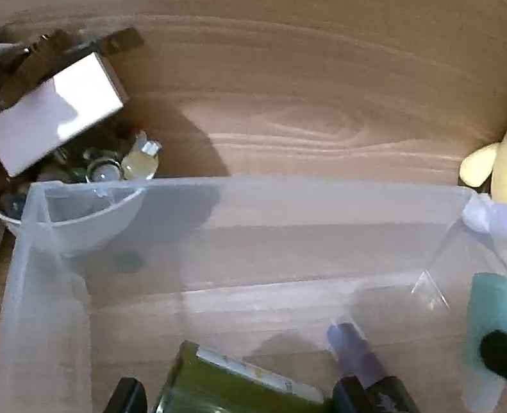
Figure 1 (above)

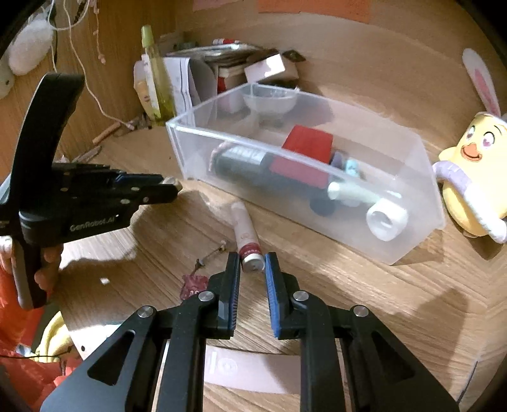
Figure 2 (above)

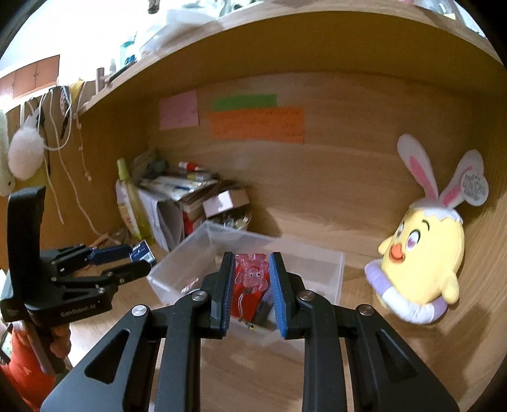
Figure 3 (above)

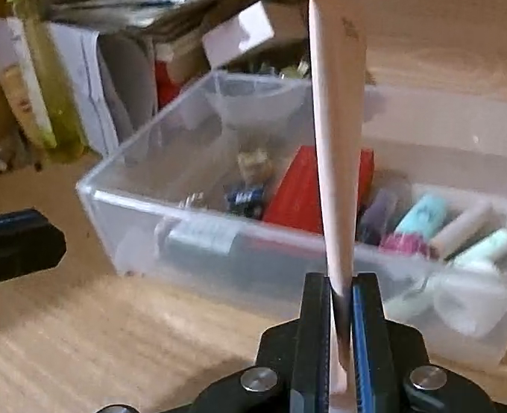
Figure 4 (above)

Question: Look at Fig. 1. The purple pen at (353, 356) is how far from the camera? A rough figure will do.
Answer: ~18 cm

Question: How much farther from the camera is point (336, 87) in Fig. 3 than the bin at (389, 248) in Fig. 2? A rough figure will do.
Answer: 12 cm

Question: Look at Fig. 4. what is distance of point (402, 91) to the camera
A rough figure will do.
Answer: ~30 cm

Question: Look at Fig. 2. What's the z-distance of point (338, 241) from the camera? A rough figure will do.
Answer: ~17 cm

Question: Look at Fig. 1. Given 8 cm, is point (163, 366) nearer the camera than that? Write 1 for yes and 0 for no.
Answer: 0

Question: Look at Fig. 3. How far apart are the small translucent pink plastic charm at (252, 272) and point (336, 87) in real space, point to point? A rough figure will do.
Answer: ~31 cm

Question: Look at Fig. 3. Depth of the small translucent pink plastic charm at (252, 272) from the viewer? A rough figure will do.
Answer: ~12 cm

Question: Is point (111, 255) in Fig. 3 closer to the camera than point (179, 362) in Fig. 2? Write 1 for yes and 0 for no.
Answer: 0

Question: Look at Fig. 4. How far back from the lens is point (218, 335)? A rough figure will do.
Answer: ~27 cm

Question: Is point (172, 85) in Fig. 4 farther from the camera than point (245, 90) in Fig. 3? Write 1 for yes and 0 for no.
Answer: 1

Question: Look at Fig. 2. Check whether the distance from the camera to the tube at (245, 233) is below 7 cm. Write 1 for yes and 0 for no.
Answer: 0

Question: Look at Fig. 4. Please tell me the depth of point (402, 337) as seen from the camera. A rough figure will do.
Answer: ~9 cm

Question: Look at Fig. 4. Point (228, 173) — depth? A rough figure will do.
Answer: ~39 cm

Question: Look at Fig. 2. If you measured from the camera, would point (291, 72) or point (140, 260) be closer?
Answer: Point (140, 260)

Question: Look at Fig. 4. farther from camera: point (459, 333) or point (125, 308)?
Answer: Point (125, 308)

